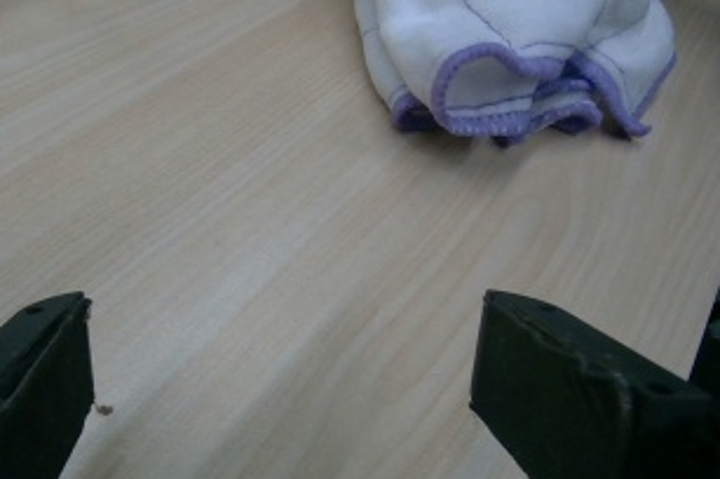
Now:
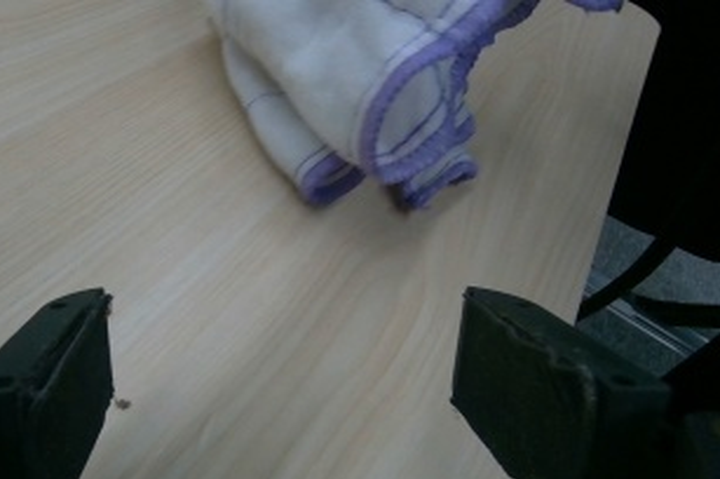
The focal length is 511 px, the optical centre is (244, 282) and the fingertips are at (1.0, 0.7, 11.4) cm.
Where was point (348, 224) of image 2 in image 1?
[478, 166]
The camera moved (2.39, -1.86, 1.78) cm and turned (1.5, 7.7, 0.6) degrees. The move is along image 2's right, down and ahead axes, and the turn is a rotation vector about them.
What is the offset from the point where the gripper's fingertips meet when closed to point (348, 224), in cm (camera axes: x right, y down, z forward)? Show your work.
Match in image 1: (478, 166)
Lens distortion: small
With the camera's turn undone = (478, 166) rotated by (-1.5, -7.7, -0.6) degrees = (397, 183)
Shift in x = 397 - 348 = 49 px
Pixels from centre = 397 - 244 = 153 px
Depth = (focal length * move right - pixels from centre * move ahead) / shift = (511 * 2.39 - 153 * 1.78) / 49 = (1221.29 - 272.34) / 49 = 948.95 / 49 = 19.4 cm
Right of the camera = (x - centre x) * depth / focal length = (348 - 244) * 19.4 / 511 = 3.9 cm
Down from the camera = (y - centre y) * depth / focal length = (224 - 282) * 19.4 / 511 = -2.2 cm
Offset = (right, down, depth) - fingertips = (3.9, -2.2, 19.4) - (1.0, 0.7, 11.4) = (2.9, -2.9, 8.0) cm
Is that point where the fingertips would close? no
